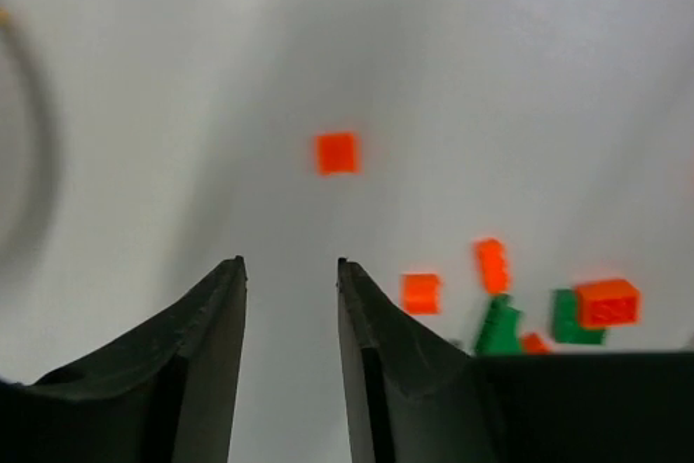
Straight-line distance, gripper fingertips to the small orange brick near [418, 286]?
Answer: 112 millimetres.
